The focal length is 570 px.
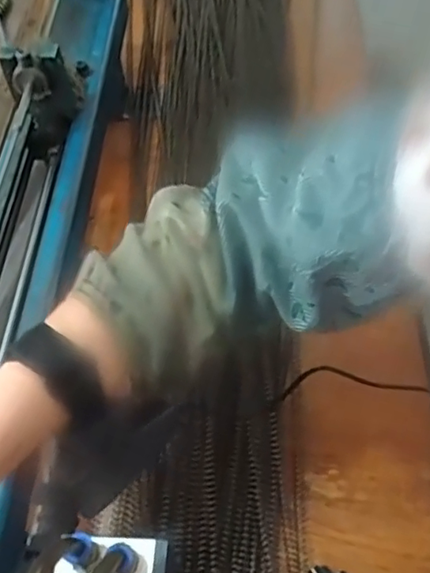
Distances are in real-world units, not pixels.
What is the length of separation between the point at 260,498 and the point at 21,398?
21.8 cm

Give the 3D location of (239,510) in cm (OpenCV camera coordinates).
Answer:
(1.7, 15.9, 39.4)

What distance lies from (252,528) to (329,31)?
842 millimetres

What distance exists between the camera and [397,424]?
432 mm

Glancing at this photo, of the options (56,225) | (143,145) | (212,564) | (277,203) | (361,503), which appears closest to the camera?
(277,203)

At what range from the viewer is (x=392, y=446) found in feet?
1.405

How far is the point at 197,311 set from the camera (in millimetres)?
303

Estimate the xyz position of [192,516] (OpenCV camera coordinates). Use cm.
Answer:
(-1.5, 15.7, 37.7)

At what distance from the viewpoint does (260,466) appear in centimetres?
42.1

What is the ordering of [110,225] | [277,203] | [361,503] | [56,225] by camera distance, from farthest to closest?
1. [110,225]
2. [56,225]
3. [361,503]
4. [277,203]

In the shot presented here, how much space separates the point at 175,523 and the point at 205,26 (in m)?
0.649

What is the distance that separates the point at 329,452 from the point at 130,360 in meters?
0.214

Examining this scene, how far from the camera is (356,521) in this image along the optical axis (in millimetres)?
400

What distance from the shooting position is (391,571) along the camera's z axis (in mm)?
379

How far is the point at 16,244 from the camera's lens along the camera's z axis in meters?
0.582

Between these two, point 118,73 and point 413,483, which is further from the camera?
point 118,73

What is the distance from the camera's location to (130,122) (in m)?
0.663

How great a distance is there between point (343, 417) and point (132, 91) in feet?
1.544

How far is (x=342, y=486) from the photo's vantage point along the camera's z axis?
0.418 m

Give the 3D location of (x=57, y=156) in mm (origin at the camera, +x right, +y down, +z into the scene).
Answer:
(-153, -125, 560)

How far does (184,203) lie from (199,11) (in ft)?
1.914

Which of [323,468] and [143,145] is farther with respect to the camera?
[143,145]

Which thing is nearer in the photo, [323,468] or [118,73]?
[323,468]
